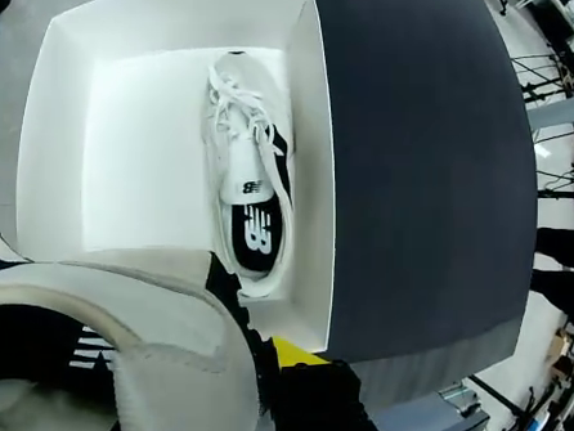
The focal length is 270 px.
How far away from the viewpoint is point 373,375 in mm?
396

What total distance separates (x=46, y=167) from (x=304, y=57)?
0.325m

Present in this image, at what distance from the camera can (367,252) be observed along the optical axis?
0.384 m

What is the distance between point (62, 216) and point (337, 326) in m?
0.412

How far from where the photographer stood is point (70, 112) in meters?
0.254

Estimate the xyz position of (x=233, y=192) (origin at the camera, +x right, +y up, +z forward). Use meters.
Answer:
(-0.053, 0.023, 0.266)

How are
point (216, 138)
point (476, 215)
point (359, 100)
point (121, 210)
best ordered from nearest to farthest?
point (216, 138) < point (121, 210) < point (359, 100) < point (476, 215)

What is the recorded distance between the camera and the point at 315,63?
24.6cm

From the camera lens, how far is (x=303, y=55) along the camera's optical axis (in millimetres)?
282

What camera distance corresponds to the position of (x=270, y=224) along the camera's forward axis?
12.26 inches

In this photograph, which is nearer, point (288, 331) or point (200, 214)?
point (288, 331)

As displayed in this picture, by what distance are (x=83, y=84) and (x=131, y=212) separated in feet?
0.695

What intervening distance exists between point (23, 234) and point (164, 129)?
8.78 inches

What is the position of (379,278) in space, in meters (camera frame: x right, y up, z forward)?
(0.142, -0.092, 0.389)

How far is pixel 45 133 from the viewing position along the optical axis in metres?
0.207

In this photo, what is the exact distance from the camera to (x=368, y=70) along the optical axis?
15.10 inches

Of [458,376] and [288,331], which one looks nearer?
[288,331]
